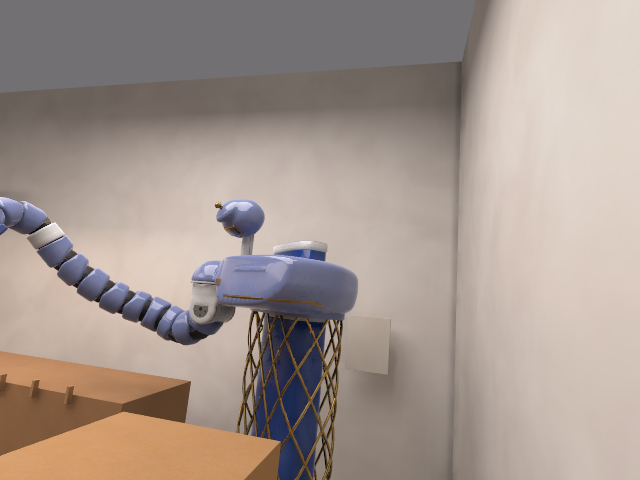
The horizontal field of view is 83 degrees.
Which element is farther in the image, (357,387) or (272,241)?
(272,241)

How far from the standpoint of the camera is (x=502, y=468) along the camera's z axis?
842mm

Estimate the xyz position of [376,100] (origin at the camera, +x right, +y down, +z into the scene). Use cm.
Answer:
(31.8, -78.5, 202.3)

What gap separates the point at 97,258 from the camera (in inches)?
88.44

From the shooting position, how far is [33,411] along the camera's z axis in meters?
1.287

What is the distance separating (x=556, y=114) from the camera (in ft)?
2.041

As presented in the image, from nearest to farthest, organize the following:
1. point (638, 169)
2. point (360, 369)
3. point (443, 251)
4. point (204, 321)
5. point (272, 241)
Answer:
point (638, 169)
point (204, 321)
point (360, 369)
point (443, 251)
point (272, 241)

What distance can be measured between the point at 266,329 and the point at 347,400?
2.423 feet

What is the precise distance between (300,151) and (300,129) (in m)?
0.138

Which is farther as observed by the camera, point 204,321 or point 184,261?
point 184,261

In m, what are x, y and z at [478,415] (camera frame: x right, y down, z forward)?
(0.496, 0.549, 1.125)

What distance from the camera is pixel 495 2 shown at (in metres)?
1.162

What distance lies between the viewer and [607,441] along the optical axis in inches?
16.71

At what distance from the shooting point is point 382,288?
1.819 meters

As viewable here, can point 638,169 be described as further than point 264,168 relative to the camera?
No

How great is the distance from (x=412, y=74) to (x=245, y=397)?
1.824 meters

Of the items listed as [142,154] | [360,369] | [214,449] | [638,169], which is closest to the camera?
[638,169]

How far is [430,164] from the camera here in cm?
188.4

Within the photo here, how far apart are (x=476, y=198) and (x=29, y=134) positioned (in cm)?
300.8

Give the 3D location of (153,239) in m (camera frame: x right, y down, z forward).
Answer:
(-1.010, -0.003, 2.180)

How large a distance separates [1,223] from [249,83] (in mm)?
1592

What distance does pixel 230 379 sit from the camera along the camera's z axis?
190.7cm

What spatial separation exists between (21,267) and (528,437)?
290.9 centimetres
